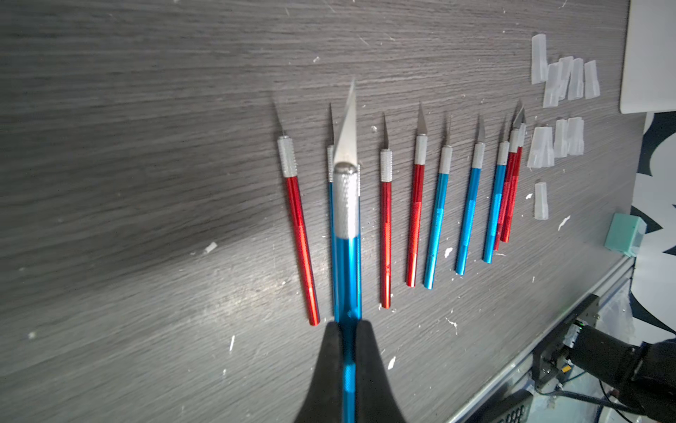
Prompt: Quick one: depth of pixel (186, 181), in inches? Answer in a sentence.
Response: The distance between the lens and pixel (186, 181) is 4.5 inches.

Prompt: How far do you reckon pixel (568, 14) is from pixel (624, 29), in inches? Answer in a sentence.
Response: As the crow flies, pixel (568, 14) to pixel (624, 29) is 6.4 inches.

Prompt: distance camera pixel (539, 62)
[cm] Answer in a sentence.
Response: The distance between the lens and pixel (539, 62) is 23.3 centimetres.

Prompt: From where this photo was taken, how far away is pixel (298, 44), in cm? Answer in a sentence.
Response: Pixel (298, 44) appears at a camera distance of 12.8 centimetres.

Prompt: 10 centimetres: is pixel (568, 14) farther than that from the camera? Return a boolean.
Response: True

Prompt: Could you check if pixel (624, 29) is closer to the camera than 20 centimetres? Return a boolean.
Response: False

